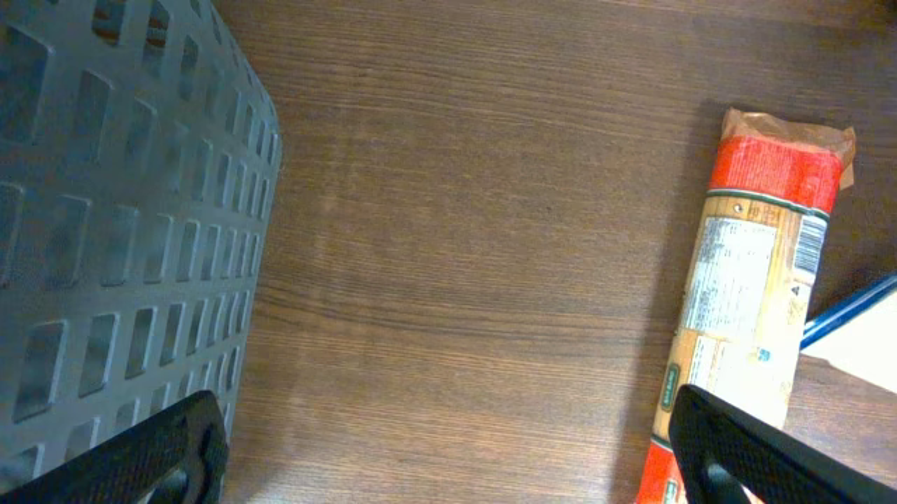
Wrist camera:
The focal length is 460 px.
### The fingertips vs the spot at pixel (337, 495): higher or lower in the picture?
The fingertips are higher in the picture.

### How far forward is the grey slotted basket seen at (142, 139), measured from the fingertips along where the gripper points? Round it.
Looks like 11 centimetres.

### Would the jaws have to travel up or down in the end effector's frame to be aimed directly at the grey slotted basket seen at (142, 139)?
It's up.

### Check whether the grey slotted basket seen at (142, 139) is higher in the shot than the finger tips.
Yes.

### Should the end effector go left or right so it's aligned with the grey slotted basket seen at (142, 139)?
That's left.

